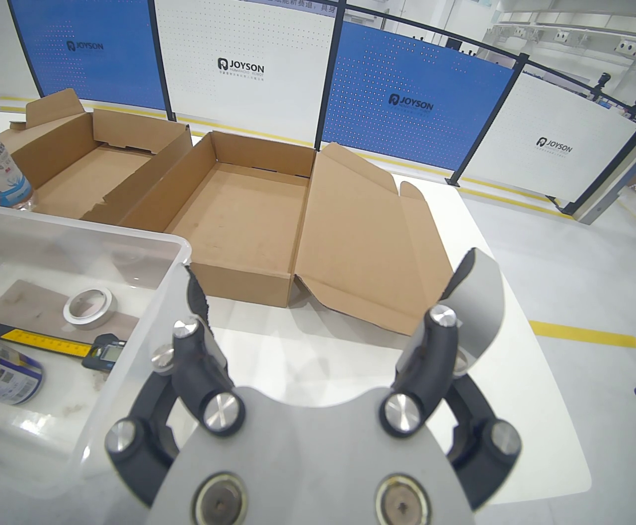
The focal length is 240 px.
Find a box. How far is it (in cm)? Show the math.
Location: (264, 214)
Edge pixels: (146, 194), (446, 253)
Apparent size = √((446 - 146)² + (253 - 194)²) = 306 px
Real size ≈ 48.5 cm
Depth = focal length · real size / apparent size = 240 · 48.5 / 306 = 38.0 cm
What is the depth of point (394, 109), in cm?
205.7
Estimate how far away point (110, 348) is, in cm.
22.4
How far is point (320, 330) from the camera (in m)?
0.30
